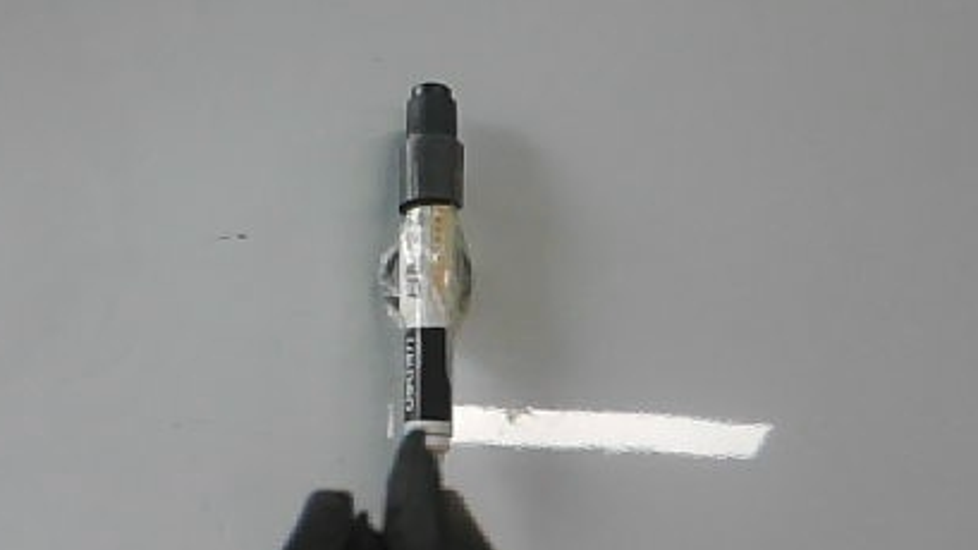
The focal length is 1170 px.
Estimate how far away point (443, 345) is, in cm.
36.5
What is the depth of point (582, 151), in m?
0.391
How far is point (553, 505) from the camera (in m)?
0.370
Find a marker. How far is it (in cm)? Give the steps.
Location: (426, 276)
Endpoints: (386, 269), (469, 269)
Apparent size = 469 - 386 = 83 px
True size ≈ 2.7 cm
Distance = focal length · true size / apparent size = 1170 · 2.7 / 83 = 38.1 cm
